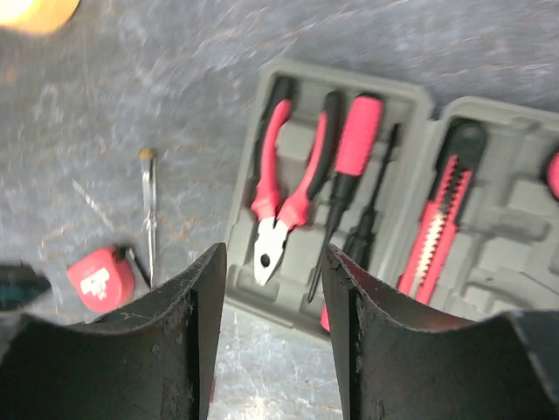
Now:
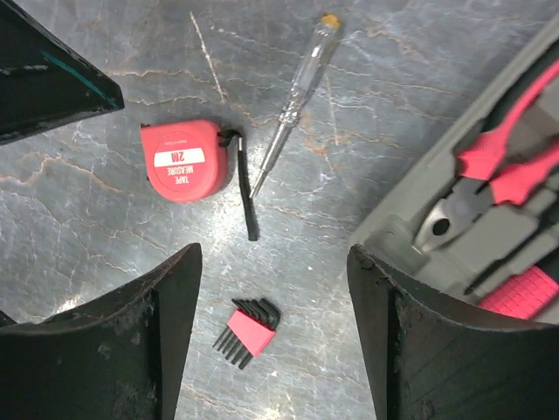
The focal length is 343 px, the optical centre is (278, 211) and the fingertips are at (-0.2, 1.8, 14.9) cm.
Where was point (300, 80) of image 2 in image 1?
[146, 196]
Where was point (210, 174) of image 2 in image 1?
[118, 283]
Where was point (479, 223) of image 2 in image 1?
[288, 247]
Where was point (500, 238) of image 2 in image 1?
[306, 253]
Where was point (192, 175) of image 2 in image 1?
[107, 289]
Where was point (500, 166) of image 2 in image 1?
[278, 204]
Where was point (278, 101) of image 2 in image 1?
[142, 215]
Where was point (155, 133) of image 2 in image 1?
[76, 269]
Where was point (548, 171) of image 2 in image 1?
[308, 193]
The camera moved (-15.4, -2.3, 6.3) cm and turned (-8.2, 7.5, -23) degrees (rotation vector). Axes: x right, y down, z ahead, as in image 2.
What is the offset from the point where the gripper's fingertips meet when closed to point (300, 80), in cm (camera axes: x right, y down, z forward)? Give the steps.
Same point in image 1: (146, 196)
Lens distortion: small
Corrected for the turn = (146, 196) rotated by (8.2, -7.5, 23) degrees = (116, 80)
Parallax in x = 116 − 300 = -184 px
Pixels from centre = 116 − 278 = -162 px
Depth = (focal length × move right − pixels from centre × move ahead) ÷ parallax = (343 × (-15.4) − (-162) × 6.3) ÷ (-184) = (-5282.2 − (-1020.6)) ÷ (-184) = -4261.6 ÷ (-184) = 23.2 cm
Right of the camera = (x − centre x) × depth ÷ focal length = (300 − 278) × 23.2 ÷ 343 = 1.5 cm
Down from the camera = (y − centre y) × depth ÷ focal length = (80 − 211) × 23.2 ÷ 343 = -8.9 cm
Offset = (right, down, depth) − fingertips = (1.5, -8.9, 23.2) − (-0.2, 1.8, 14.9) = (1.7, -10.7, 8.3) cm
Would the fingertips close on that exact spot? no
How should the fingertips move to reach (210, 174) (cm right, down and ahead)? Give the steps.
Same point in image 1: (118, 283)
Lens distortion: small
Corrected for the turn = (118, 283) rotated by (8.2, -7.5, 23) degrees = (55, 156)
Parallax in x = 55 − 210 = -155 px
Pixels from centre = 55 − 278 = -223 px
Depth = (focal length × move right − pixels from centre × move ahead) ÷ parallax = (343 × (-15.4) − (-223) × 6.3) ÷ (-155) = (-5282.2 − (-1404.9)) ÷ (-155) = -3877.3 ÷ (-155) = 25.0 cm
Right of the camera = (x − centre x) × depth ÷ focal length = (210 − 278) × 25.0 ÷ 343 = -5.0 cm
Down from the camera = (y − centre y) × depth ÷ focal length = (174 − 211) × 25.0 ÷ 343 = -2.7 cm
Offset = (right, down, depth) − fingertips = (-5.0, -2.7, 25.0) − (-0.2, 1.8, 14.9) = (-4.8, -4.5, 10.1) cm
Would the fingertips close on that exact spot? no
